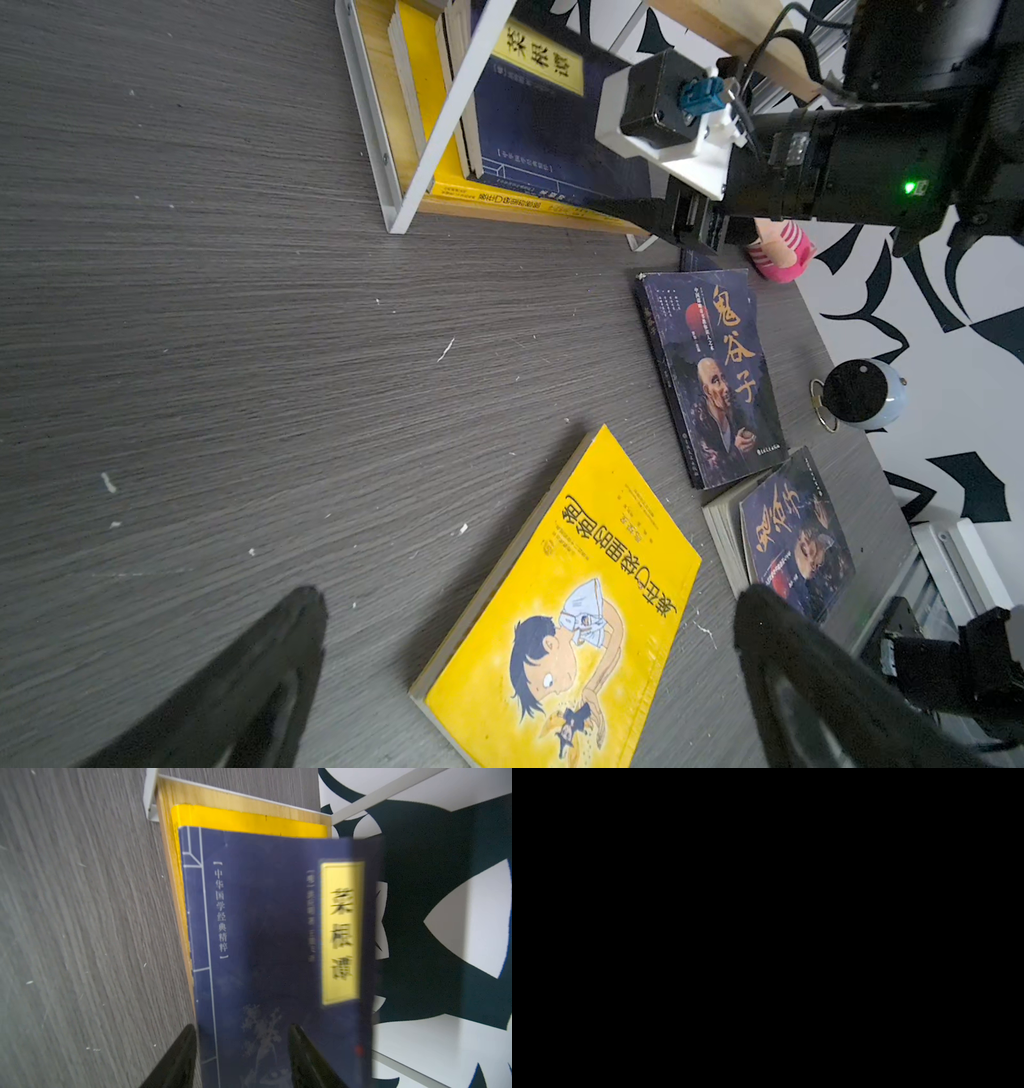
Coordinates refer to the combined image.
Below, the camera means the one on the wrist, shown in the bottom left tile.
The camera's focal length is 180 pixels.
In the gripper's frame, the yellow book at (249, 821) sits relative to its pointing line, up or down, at 95 millimetres up.
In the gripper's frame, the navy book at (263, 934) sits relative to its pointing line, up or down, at 37 millimetres up.
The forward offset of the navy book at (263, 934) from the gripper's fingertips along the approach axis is 33 millimetres.
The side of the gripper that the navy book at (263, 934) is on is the right.
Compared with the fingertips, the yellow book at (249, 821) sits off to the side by 6 millimetres to the right.
